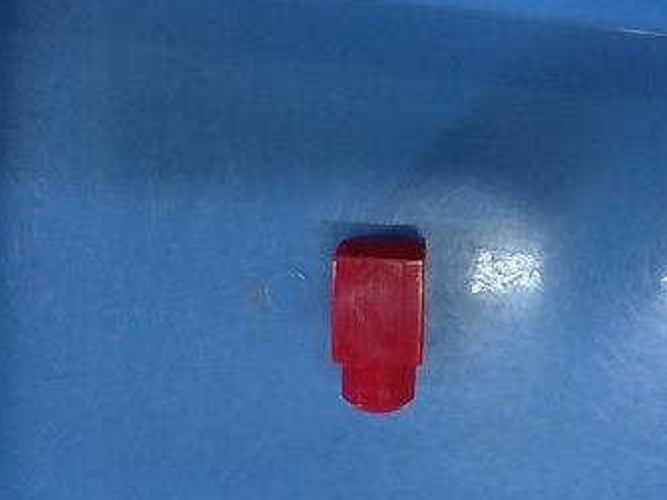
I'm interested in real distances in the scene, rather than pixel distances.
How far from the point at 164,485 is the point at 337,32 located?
0.184 metres

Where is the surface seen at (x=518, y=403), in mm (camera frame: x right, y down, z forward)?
(70, 58, 343)

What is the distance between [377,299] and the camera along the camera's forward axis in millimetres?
310

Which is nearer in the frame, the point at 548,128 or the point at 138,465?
the point at 548,128

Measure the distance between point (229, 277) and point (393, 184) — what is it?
70 mm

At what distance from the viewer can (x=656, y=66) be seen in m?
0.313

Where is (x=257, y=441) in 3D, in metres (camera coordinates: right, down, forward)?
(-0.028, 0.073, 0.357)

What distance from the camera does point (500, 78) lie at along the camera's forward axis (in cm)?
32.0

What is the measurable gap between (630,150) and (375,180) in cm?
9.2

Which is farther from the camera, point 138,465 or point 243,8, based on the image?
point 138,465

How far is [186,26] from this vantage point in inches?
12.95

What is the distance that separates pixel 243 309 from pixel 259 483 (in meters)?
0.069

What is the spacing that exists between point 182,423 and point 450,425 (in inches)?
4.02

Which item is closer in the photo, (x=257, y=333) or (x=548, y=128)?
(x=548, y=128)

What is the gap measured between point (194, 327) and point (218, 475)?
5.9cm

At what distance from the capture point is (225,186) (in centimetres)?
33.9

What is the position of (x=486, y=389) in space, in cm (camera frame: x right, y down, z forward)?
(5.8, 5.3, 34.3)

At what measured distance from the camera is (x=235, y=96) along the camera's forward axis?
33.2 centimetres

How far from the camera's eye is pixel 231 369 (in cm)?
35.3

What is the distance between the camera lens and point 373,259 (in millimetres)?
308

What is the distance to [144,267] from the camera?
13.72 inches
